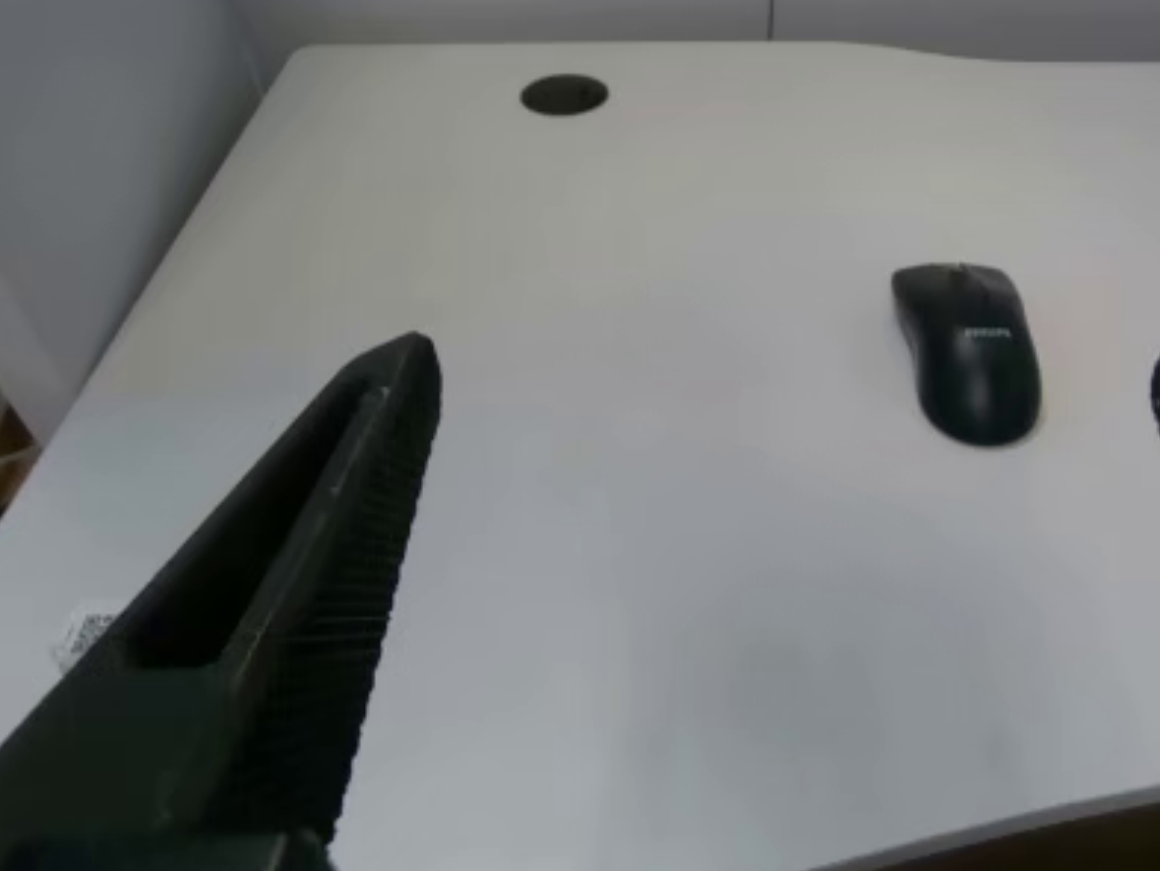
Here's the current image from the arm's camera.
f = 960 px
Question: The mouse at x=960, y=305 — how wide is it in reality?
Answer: The breadth of the mouse at x=960, y=305 is about 5.0 centimetres.

